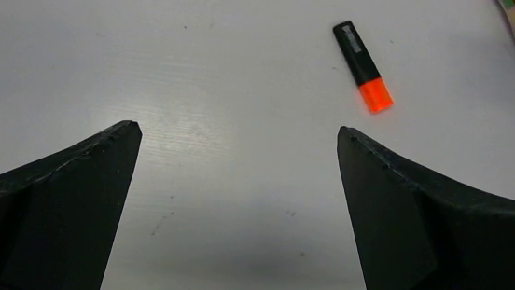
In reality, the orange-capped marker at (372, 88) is 2.6 cm wide.
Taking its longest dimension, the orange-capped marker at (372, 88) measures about 10.2 cm.
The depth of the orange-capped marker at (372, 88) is 38.6 cm.
